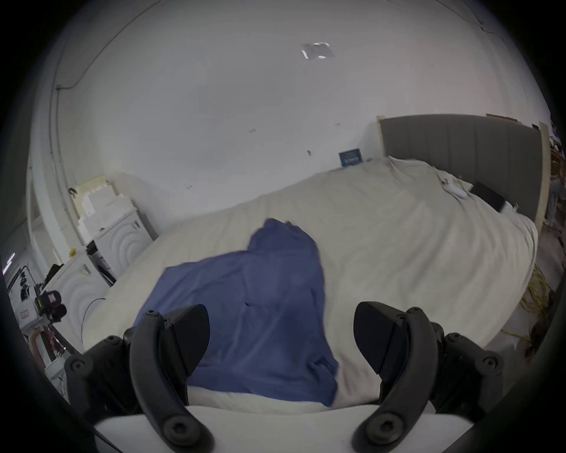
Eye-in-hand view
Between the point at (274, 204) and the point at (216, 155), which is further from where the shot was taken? the point at (216, 155)
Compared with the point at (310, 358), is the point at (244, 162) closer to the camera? no
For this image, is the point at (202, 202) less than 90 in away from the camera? yes
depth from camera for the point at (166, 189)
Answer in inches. roughly 47.8 in
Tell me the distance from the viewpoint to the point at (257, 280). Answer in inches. roughly 16.2 in
